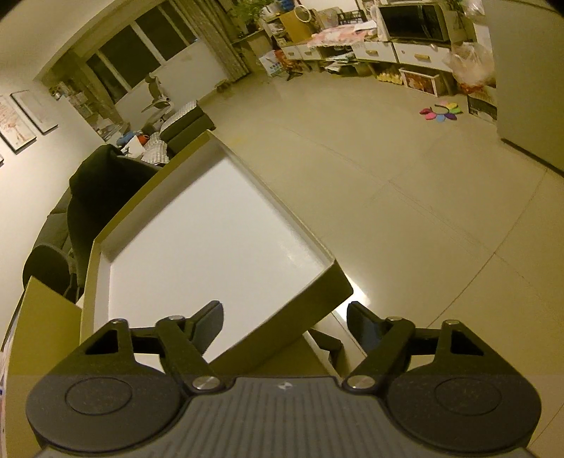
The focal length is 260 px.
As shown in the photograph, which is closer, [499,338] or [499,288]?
[499,338]

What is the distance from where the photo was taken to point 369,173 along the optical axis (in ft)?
4.23

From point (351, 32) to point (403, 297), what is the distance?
2.13 m

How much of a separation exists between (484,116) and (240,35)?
4268 mm

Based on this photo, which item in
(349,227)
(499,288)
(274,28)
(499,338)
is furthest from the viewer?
(274,28)

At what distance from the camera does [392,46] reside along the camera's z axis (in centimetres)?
138.3

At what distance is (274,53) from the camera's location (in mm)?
2923

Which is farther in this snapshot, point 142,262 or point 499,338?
point 499,338

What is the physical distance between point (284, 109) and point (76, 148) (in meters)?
2.39

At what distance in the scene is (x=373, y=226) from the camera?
1.10m

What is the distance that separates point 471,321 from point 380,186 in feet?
2.50

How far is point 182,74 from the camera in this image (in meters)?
3.64

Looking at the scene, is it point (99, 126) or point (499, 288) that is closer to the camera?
point (499, 288)

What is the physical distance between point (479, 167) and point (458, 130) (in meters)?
0.34

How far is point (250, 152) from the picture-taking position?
200.0 centimetres

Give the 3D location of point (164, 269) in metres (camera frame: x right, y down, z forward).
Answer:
(-0.115, 0.026, 0.233)

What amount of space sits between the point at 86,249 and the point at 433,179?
1.47m

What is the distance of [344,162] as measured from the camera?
1423 mm

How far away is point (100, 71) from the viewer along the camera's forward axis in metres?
2.90

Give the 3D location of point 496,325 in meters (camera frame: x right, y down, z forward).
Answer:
(0.697, 0.273, 0.625)

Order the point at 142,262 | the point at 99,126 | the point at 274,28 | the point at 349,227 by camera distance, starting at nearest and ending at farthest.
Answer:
the point at 142,262
the point at 349,227
the point at 274,28
the point at 99,126

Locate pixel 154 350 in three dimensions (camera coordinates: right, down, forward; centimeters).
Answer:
(-4.5, 3.8, 7.9)

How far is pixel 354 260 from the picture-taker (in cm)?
104.0
